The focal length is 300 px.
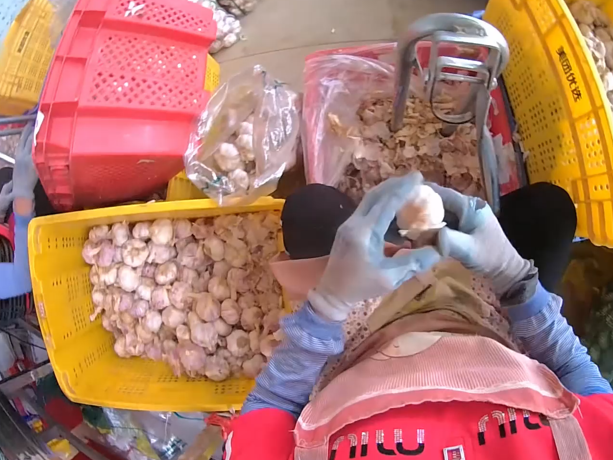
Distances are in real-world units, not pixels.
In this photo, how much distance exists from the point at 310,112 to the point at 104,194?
1.798 ft

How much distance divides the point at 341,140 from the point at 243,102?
0.738 ft

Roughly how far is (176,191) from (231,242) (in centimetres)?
20.6

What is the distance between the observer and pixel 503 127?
0.49 meters

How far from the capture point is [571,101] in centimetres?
28.2

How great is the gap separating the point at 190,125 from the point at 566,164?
2.182 feet

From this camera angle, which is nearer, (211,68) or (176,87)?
(176,87)

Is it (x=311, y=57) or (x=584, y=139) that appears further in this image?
(x=311, y=57)

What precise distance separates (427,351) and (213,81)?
99.1 cm

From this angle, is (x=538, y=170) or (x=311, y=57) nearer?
(x=538, y=170)

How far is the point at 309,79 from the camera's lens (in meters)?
0.57

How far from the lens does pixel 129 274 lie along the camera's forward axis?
576 mm

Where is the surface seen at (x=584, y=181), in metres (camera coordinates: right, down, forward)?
(0.417, -0.076, 0.293)

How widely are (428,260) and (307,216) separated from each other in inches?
7.73

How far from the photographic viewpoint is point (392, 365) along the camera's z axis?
325mm

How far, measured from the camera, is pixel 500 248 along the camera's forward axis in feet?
0.93

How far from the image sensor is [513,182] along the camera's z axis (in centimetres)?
48.9

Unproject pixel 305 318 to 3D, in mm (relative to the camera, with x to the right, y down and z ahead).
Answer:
(-3, 103, 333)

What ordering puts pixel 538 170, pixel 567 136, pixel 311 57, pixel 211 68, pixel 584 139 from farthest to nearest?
pixel 211 68
pixel 311 57
pixel 538 170
pixel 567 136
pixel 584 139

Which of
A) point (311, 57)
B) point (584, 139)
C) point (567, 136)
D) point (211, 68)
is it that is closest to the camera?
point (584, 139)

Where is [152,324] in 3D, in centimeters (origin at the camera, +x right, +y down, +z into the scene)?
(-38.2, 22.5, 62.6)

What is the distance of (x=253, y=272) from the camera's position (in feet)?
2.12

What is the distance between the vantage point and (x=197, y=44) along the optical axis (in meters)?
0.49
